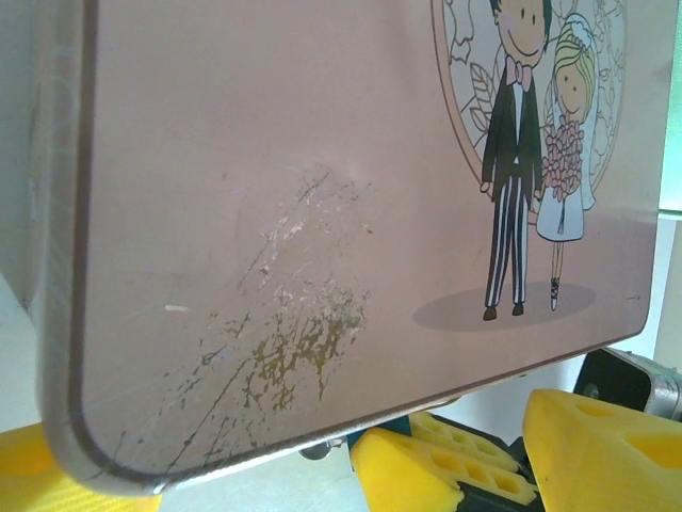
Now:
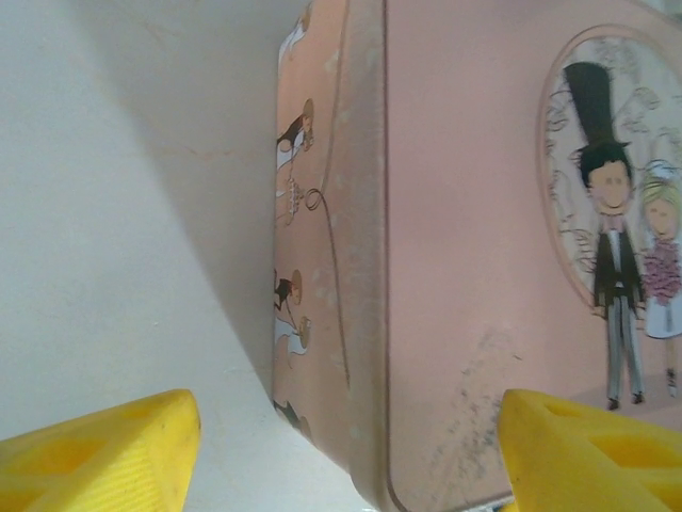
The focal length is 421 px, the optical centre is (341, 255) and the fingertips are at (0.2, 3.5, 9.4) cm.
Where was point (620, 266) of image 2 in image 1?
[519, 136]
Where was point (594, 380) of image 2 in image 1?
[470, 280]
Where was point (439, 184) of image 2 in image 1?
out of view
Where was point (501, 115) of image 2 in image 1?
out of view
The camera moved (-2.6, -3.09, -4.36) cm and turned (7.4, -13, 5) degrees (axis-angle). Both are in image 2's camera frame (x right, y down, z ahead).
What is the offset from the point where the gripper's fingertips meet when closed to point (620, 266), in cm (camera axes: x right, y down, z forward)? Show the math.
In image 1: (519, 136)
Lens distortion: small
Without the rotation = (519, 136) rotated by (-7.4, 13, -5) degrees = (627, 161)
Disparity in y = 161 - 266 = -105 px
Pixels from centre = 161 - 255 = -94 px
Depth = (focal length * move down - pixels from centre * move ahead) / disparity = (421 * (-3.09) - (-94) * (-4.36)) / (-105) = (-1300.89 - 409.84) / (-105) = -1710.73 / (-105) = 16.3 cm
Right of the camera ≈ 11.0 cm
Down from the camera ≈ 0.4 cm
Offset = (right, down, depth) - fingertips = (11.0, 0.4, 16.3) - (0.2, 3.5, 9.4) = (10.8, -3.1, 6.9) cm
If I closed now, would that point be between the fingertips? no
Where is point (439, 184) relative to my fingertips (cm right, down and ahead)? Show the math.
In image 1: out of view, so can't triangulate
Depth ≈ 11.7 cm
Right of the camera = (x - centre x) * depth / focal length = (439 - 341) * 11.7 / 421 = 2.7 cm
Down from the camera = (y - centre y) * depth / focal length = (184 - 255) * 11.7 / 421 = -2.0 cm
Offset = (right, down, depth) - fingertips = (2.7, -2.0, 11.7) - (0.2, 3.5, 9.4) = (2.5, -5.5, 2.3) cm
If I closed now, would that point be between the fingertips? no
